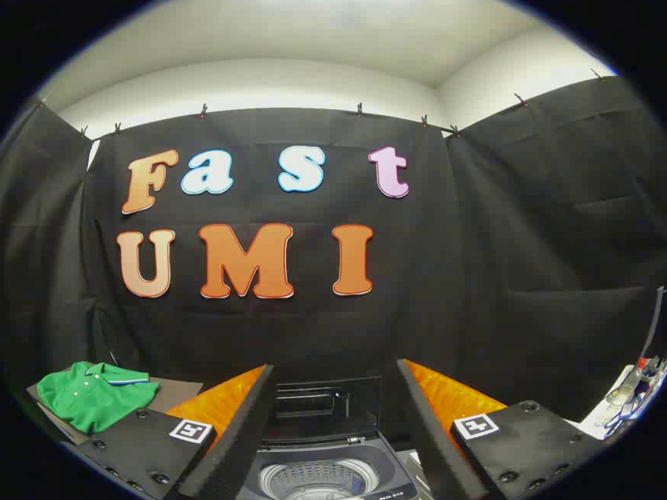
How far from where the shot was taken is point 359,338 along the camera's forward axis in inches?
39.34

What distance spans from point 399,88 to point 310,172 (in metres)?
1.336

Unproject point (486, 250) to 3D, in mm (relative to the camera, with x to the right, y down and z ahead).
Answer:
(727, -12, 1042)

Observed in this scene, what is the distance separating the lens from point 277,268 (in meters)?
0.967

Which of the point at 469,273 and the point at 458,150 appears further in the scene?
the point at 458,150

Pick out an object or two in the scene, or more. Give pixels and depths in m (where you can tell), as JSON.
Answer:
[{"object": "worktop", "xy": [176, 390], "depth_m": 0.394}, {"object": "washing machine", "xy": [322, 479]}]

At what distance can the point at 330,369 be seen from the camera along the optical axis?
0.973 meters

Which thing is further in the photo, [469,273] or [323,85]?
[323,85]

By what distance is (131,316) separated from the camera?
33.84 inches

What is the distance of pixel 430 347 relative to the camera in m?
1.047

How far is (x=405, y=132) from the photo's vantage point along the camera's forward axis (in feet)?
4.019

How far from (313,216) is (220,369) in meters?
0.868

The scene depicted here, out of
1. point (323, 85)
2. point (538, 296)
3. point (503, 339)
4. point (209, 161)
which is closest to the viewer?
point (538, 296)

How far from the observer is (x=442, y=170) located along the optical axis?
1.216 m

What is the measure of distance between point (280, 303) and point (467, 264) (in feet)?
2.960

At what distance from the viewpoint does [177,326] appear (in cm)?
89.0

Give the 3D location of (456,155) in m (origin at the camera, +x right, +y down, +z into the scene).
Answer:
(0.710, -0.648, 1.257)

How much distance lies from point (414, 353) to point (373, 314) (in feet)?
1.046
